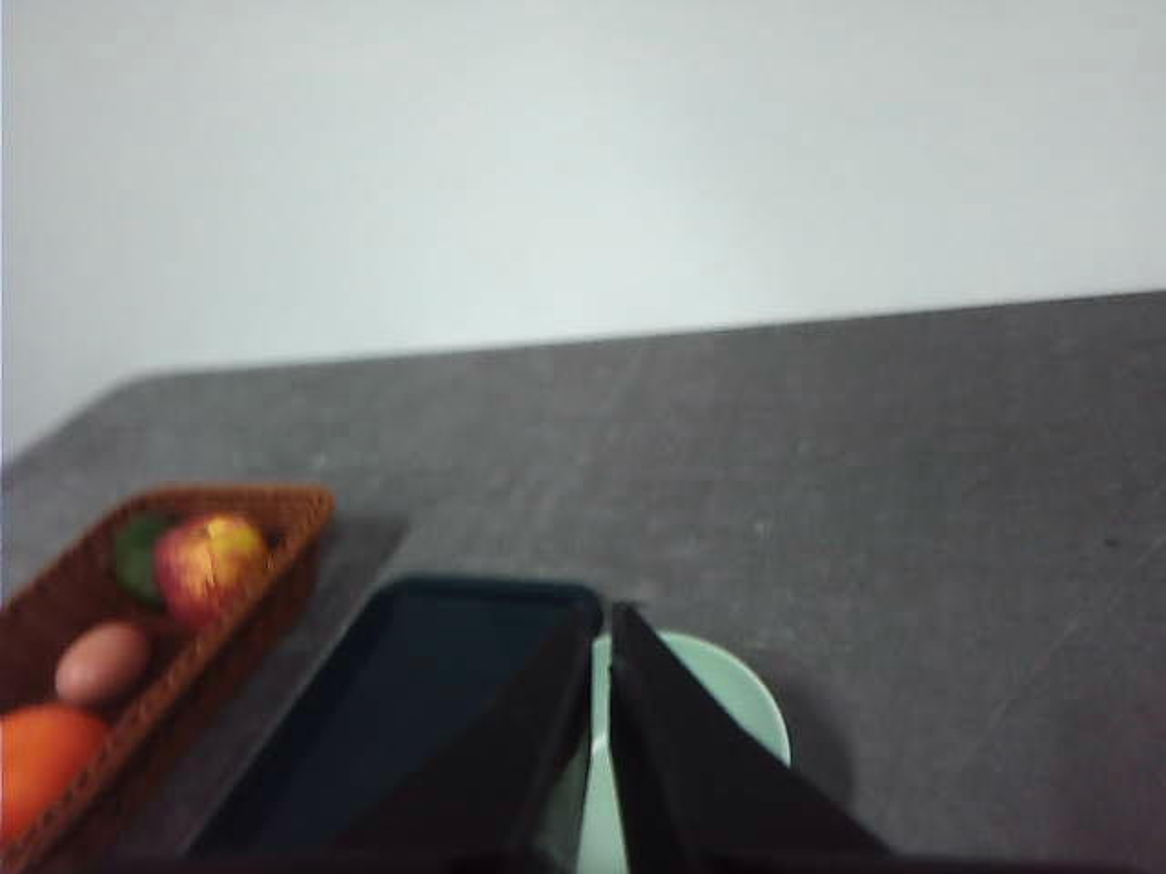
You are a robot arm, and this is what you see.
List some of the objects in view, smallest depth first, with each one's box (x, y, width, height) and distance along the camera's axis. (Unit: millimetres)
light green plate: [578, 632, 213, 242], 367 mm
orange fruit: [0, 705, 107, 142], 438 mm
brown wicker basket: [0, 484, 333, 390], 441 mm
brown egg: [55, 621, 94, 85], 506 mm
red yellow apple: [155, 513, 113, 117], 508 mm
green avocado: [115, 513, 58, 95], 559 mm

